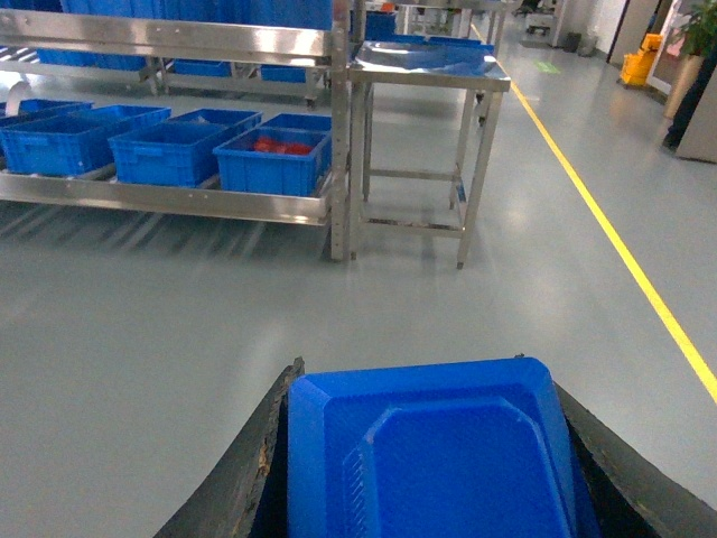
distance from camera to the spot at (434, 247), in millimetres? I'd estimate 2119 mm.
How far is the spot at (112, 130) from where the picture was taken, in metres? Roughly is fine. 1.91 m or so.
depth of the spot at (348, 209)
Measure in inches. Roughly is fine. Depth: 74 in.
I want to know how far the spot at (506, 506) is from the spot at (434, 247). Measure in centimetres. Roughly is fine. Straight line: 208 cm.
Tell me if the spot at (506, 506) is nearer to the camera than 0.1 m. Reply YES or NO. YES
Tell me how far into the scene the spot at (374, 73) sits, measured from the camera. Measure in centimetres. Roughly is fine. Somewhere near 152 cm.
